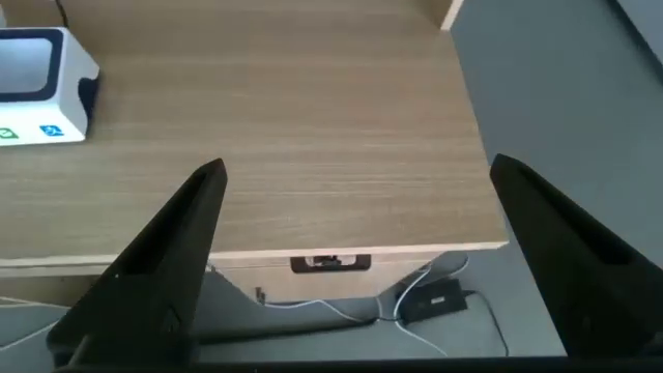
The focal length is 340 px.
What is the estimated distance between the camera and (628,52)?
1.60m

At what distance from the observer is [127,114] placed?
1.332 ft

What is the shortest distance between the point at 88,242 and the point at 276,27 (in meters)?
0.37

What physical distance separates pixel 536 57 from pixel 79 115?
177.3 cm

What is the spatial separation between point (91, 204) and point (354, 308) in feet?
2.95

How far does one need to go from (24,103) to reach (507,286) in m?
1.37

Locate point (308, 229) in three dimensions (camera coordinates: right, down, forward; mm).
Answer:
(-23, 50, 366)

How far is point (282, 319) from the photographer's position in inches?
40.59

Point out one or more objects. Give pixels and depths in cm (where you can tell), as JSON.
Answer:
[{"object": "scanner", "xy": [41, 88], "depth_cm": 33.4}, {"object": "black drawer handle", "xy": [329, 262]}]

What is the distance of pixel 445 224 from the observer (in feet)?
1.26

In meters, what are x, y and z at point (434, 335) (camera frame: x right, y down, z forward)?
(0.347, 0.499, 1.100)

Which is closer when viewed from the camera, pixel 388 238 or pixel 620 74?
pixel 388 238

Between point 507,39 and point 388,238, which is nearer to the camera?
point 388,238

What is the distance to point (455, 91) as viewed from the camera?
18.68 inches

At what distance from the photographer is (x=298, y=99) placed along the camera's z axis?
0.44m

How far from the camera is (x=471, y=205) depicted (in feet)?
1.31

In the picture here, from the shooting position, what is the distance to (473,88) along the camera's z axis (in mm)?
1424

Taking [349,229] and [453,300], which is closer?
[349,229]
